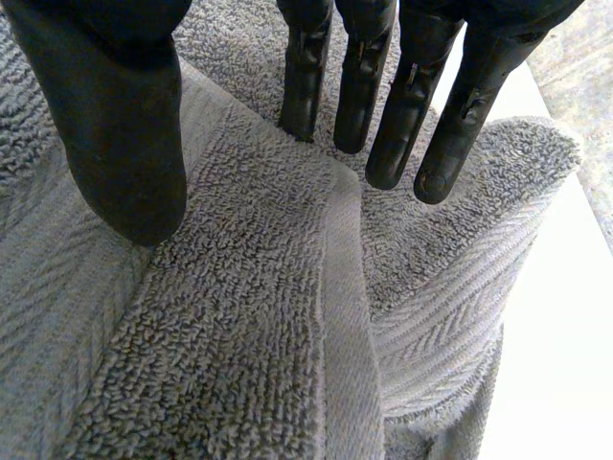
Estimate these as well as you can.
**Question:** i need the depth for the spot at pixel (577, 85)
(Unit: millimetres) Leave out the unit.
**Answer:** 467

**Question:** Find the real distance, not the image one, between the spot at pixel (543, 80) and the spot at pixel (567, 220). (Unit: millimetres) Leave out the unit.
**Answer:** 216

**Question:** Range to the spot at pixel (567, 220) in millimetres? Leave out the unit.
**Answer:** 393

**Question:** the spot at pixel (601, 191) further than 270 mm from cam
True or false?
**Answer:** True.

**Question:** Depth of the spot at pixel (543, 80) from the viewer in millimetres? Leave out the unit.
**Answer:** 494

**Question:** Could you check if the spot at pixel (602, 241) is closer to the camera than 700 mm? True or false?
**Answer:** True.

